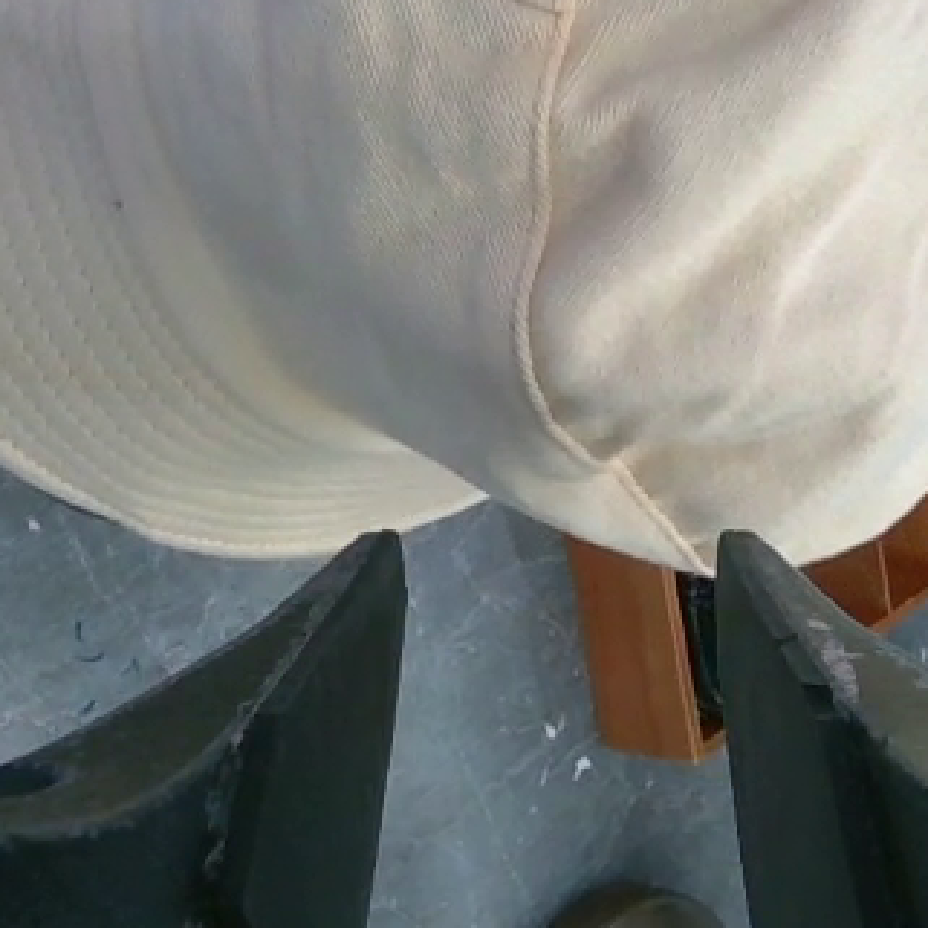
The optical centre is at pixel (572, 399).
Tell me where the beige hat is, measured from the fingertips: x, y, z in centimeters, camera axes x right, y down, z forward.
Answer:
(0.5, -5.4, -0.9)
